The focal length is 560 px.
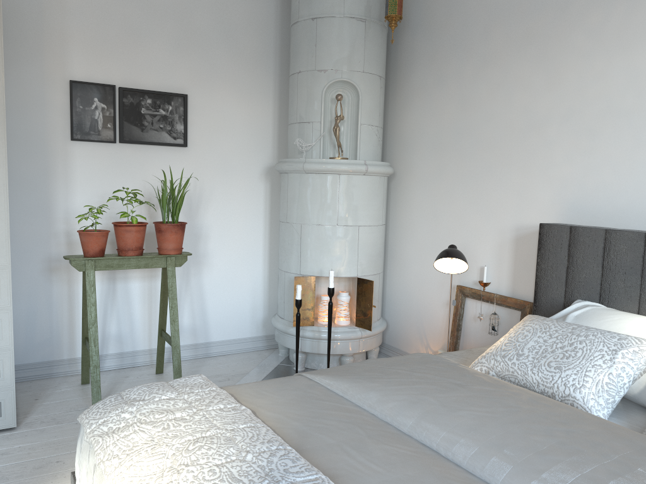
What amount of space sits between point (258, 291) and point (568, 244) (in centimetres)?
219

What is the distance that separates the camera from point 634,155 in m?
2.39

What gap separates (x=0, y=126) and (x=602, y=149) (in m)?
2.67

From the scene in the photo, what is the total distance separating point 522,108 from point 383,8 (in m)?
1.15

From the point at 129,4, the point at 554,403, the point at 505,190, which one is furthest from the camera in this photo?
the point at 129,4

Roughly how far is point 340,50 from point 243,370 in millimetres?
2061

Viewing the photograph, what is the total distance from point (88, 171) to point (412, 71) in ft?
6.94

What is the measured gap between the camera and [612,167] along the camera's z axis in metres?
2.48

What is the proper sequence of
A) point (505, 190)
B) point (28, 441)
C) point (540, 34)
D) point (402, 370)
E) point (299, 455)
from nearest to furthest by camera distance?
point (299, 455) < point (402, 370) < point (28, 441) < point (540, 34) < point (505, 190)

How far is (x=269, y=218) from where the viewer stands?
3979 millimetres

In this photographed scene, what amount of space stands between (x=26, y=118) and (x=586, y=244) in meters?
2.99

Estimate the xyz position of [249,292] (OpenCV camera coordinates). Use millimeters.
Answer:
(-522, 288, 3972)

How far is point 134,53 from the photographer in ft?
11.1

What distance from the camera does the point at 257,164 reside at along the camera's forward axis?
3.88 m

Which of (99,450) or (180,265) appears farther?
(180,265)

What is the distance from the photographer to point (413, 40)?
3.60 metres

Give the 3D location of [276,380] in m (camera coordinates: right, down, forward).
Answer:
(-0.16, 0.43, 1.88)

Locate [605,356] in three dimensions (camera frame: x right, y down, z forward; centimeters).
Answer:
(87, 32, 173)

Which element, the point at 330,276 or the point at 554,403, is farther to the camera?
the point at 330,276

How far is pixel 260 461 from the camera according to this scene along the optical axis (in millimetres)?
1171

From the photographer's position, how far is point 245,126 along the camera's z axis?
3804mm

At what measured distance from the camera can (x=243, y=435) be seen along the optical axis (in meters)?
1.30

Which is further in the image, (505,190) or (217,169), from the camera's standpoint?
(217,169)
